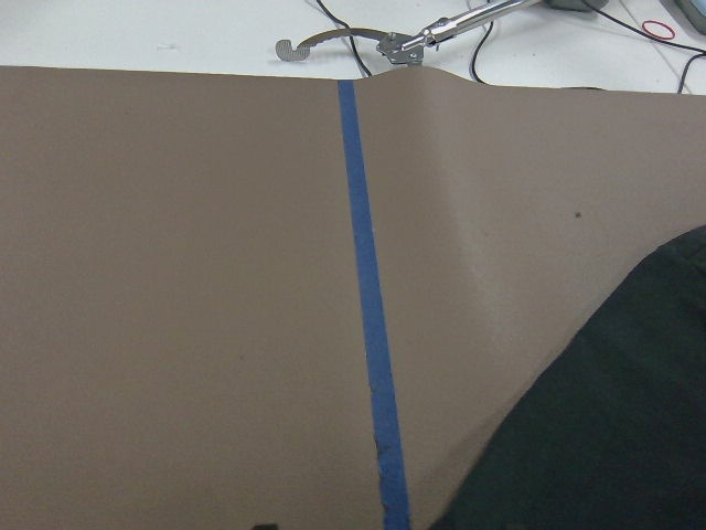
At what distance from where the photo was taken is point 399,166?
0.292m

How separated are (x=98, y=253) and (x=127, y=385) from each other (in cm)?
7.0

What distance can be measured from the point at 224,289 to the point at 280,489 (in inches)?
3.56

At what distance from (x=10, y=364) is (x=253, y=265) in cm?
10.5

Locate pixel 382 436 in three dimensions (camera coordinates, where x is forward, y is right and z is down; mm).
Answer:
(199, 11, 66)

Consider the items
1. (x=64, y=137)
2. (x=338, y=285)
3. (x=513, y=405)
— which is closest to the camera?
(x=513, y=405)

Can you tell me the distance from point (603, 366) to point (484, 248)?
3.04 inches

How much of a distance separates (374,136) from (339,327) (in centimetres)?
13.1

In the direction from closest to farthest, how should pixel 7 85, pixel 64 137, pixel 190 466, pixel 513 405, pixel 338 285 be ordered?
pixel 190 466, pixel 513 405, pixel 338 285, pixel 64 137, pixel 7 85

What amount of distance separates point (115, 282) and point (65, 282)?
21mm

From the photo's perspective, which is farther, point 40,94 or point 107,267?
point 40,94

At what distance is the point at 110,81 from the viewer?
0.311 m

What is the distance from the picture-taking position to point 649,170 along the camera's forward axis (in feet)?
1.027

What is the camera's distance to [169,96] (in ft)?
1.010

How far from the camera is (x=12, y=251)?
234 millimetres

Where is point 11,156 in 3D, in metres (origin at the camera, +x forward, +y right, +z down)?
(0.267, -0.179, -0.058)

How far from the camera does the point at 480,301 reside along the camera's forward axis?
242 mm

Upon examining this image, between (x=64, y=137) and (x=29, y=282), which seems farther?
(x=64, y=137)

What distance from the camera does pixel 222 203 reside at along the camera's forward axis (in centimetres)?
26.2

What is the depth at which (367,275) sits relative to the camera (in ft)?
0.802

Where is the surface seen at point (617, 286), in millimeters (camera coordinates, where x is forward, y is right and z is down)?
(257, 132, 9)

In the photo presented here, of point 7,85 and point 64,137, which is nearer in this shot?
point 64,137

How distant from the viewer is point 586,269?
0.856 feet
